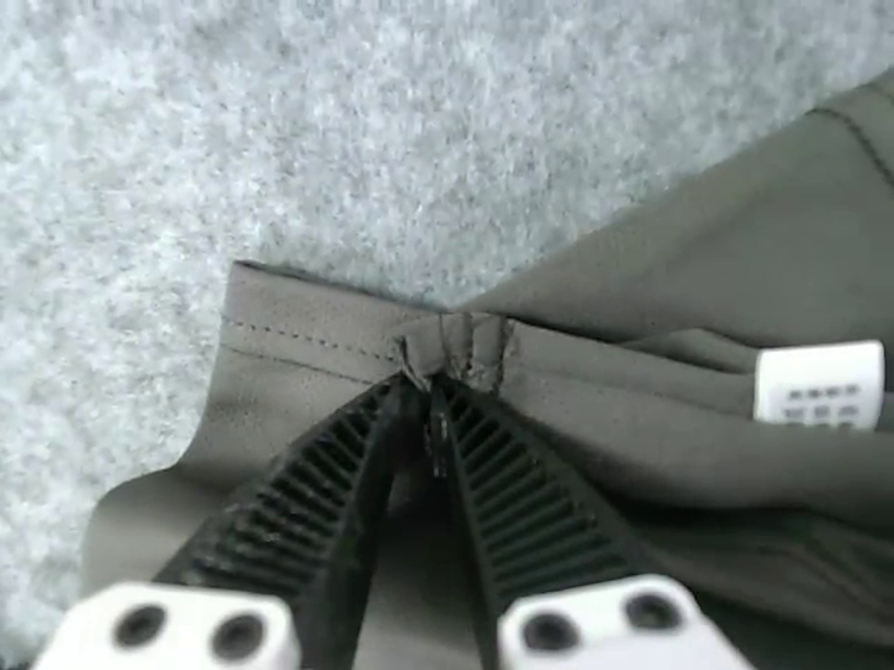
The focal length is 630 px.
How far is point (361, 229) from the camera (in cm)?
12.3
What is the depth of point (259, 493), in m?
0.096
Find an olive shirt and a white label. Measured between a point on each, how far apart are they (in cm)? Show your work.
Olive shirt: at (671, 279), depth ~ 11.8 cm
White label: at (819, 381), depth ~ 11.5 cm
Gap in the image plane ~ 3.1 cm
Depth gap = 11.8 - 11.5 = 0.3 cm
Distance = sqrt(gap in the image plane**2 + depth gap**2) = sqrt(3.1**2 + 0.3**2) = 3.1 cm
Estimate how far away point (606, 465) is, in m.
0.124
